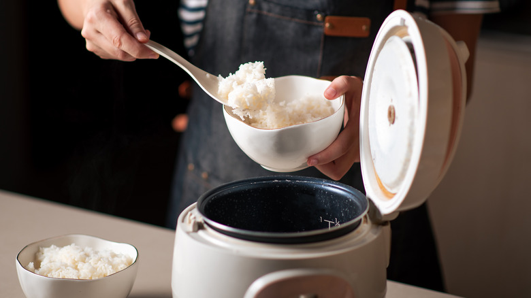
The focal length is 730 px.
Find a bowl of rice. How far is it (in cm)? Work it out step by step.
Location: (279, 116)
Edge pixels: (218, 92), (335, 138)
Span in pixels = sqrt((335 - 218)^2 + (138 - 92)^2) = 126 px
Actual span: about 13.4 cm
Depth = focal length * actual span / span in pixels = 730 * 13.4 / 126 = 77.6 cm
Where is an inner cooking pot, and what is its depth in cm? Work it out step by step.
Location: (283, 209)
Edge pixels: (197, 208), (367, 208)
Span in pixels = 367 - 197 = 170 px
Actual span: about 17.4 cm
Depth = focal length * actual span / span in pixels = 730 * 17.4 / 170 = 74.7 cm
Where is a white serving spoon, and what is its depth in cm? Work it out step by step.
Location: (190, 69)
Edge pixels: (150, 40), (227, 103)
Span in pixels = sqrt((227 - 150)^2 + (103 - 40)^2) = 99 px
Actual span: about 11.4 cm
Depth = focal length * actual span / span in pixels = 730 * 11.4 / 99 = 84.1 cm
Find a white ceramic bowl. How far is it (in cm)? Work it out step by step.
Location: (290, 137)
Edge pixels: (244, 152), (343, 100)
Span in pixels = sqrt((343 - 244)^2 + (152 - 100)^2) = 112 px
Actual span: about 11.6 cm
Depth = focal length * actual span / span in pixels = 730 * 11.6 / 112 = 75.6 cm
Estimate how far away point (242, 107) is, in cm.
78.1
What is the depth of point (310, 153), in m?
0.77
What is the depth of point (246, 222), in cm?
76.1
